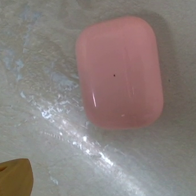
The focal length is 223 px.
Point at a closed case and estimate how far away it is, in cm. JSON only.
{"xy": [120, 71], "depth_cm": 11.4}
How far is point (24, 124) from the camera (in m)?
0.150
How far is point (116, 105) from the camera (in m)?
0.115
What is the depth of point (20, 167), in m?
0.085
